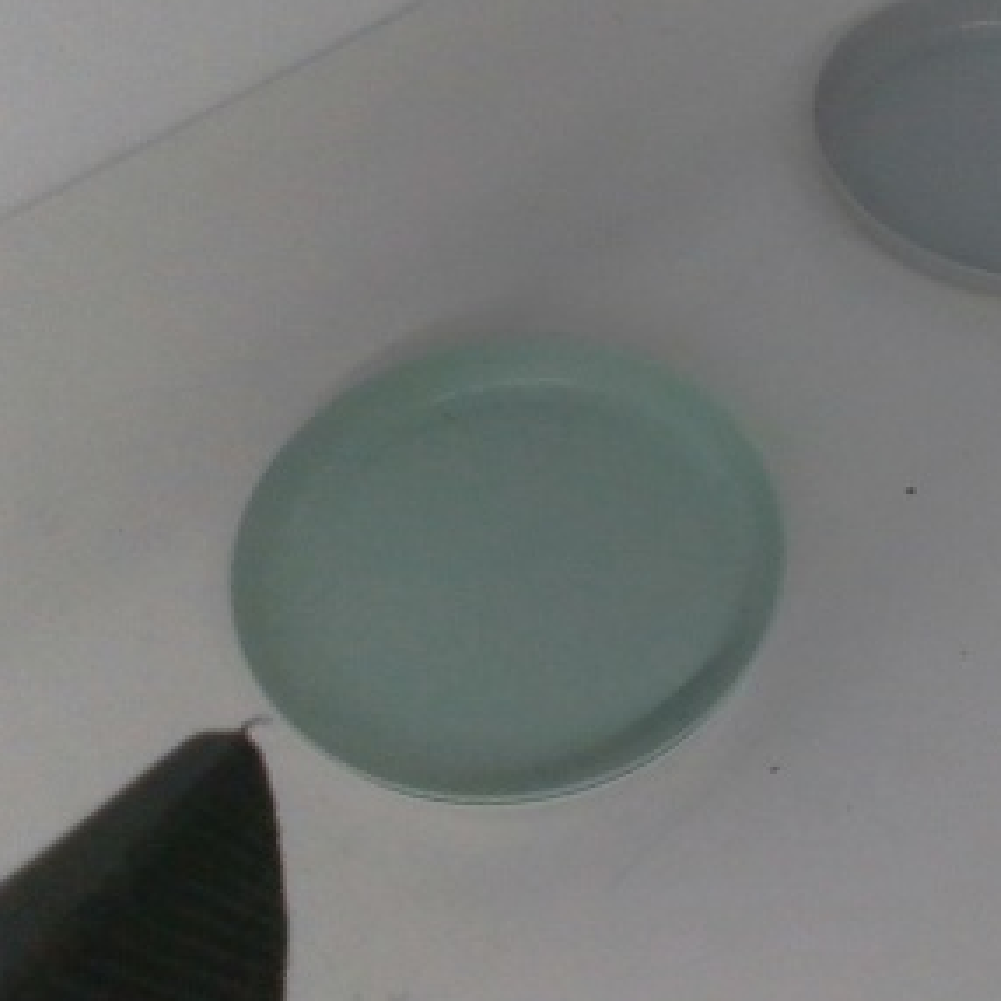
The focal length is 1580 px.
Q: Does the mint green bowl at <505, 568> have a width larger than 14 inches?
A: No.
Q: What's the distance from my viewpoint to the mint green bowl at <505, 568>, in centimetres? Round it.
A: Depth: 57 centimetres.
